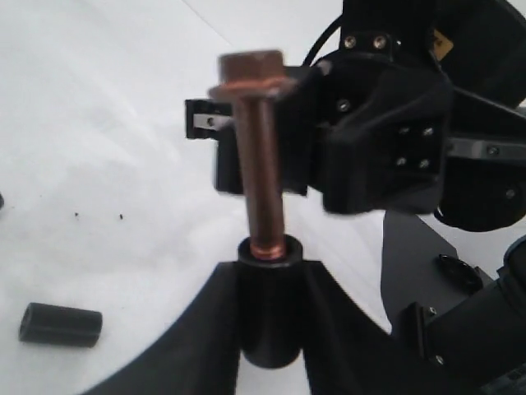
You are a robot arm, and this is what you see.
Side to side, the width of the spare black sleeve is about two centimetres.
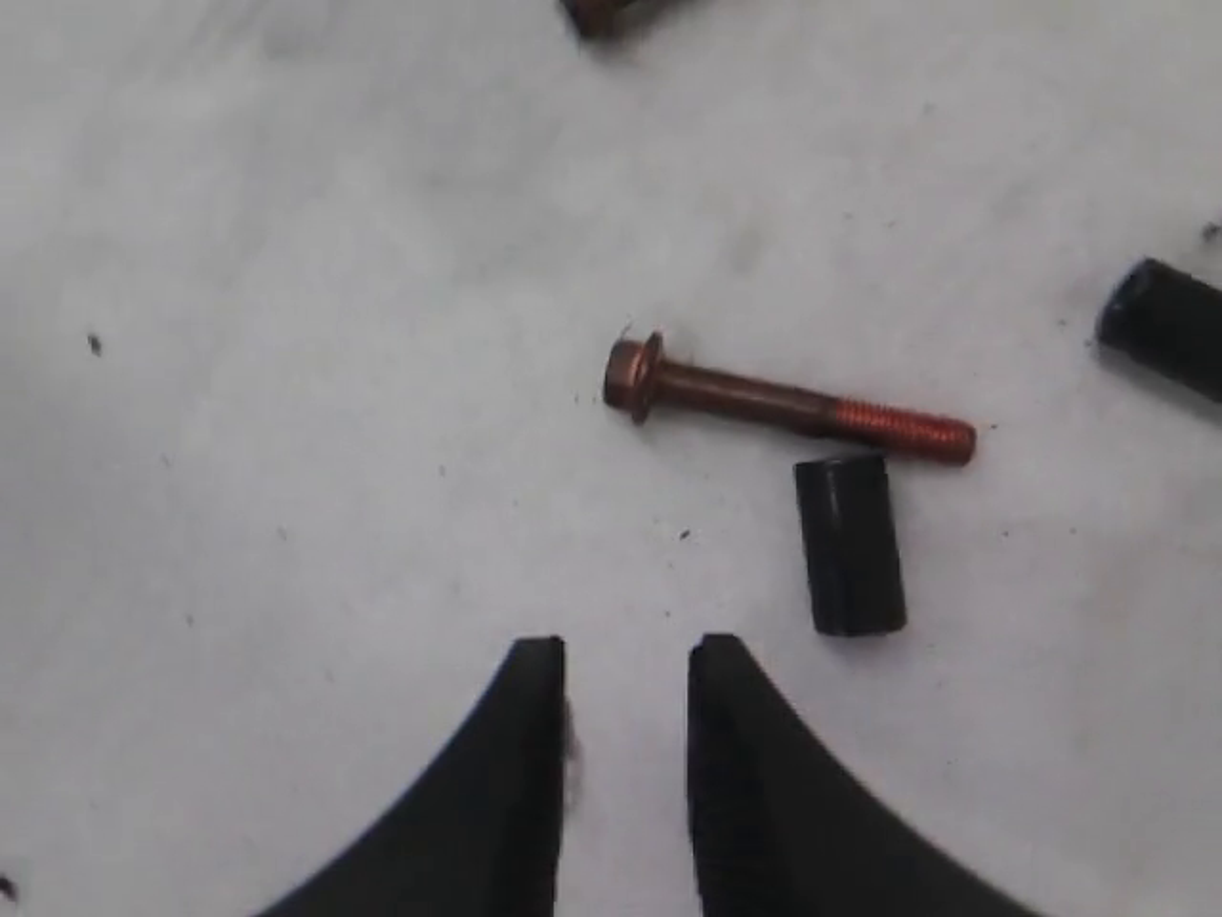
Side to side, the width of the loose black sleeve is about two centimetres.
